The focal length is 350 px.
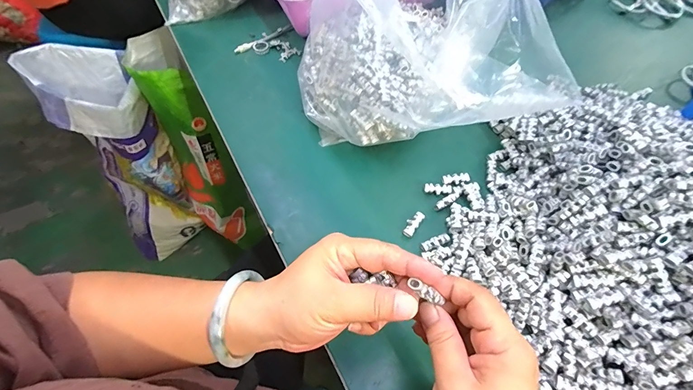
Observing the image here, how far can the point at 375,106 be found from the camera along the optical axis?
0.404 m

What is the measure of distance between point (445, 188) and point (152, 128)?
0.688m

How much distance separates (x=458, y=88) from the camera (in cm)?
39.5

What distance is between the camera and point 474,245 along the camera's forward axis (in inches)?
13.59

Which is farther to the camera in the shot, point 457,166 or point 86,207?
point 86,207

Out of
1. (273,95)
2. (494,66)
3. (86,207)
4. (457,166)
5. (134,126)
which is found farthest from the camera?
(86,207)

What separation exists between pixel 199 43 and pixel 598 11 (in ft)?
2.133

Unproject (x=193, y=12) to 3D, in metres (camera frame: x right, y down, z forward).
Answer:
(-0.241, -0.288, 0.559)

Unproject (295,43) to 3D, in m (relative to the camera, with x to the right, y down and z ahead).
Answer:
(-0.080, -0.236, 0.553)

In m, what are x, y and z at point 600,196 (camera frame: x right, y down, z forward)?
(0.237, 0.001, 0.330)

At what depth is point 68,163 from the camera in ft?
4.264

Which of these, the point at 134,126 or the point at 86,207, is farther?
the point at 86,207

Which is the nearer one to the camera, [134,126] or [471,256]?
[471,256]

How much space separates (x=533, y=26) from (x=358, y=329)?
1.050 ft

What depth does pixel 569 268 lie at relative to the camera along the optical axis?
1.062 feet

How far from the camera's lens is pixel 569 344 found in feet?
0.992

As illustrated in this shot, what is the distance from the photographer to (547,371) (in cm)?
29.3

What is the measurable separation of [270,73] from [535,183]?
374mm

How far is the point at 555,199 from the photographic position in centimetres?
36.1

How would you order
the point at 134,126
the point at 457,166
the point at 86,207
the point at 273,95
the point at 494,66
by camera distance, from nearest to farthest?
1. the point at 494,66
2. the point at 457,166
3. the point at 273,95
4. the point at 134,126
5. the point at 86,207

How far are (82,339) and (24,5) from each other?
1.943 meters

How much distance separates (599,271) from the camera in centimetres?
31.9

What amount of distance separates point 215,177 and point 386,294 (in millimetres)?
665
